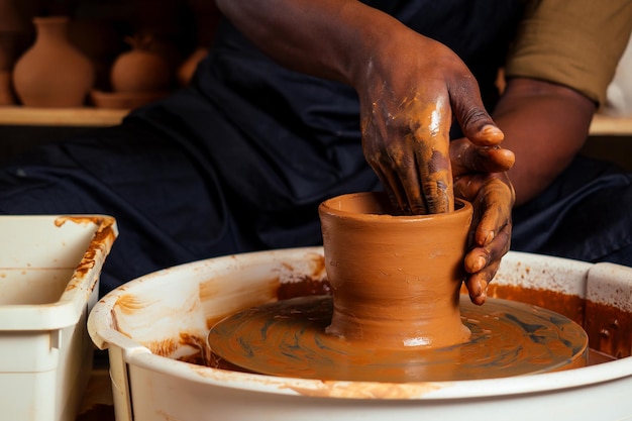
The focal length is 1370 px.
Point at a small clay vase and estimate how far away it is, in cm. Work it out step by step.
Pixel: (394, 272)
Opposite edges: (339, 197), (448, 344)
Apparent span = √((448 - 339)² + (344 - 197)²) = 183 px
True span ≈ 14.0 cm
Distance = focal length · true span / apparent span = 1370 · 14.0 / 183 = 104.8 cm
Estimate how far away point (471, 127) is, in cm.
101.6
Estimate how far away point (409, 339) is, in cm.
104.3
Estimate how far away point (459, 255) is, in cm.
105.0
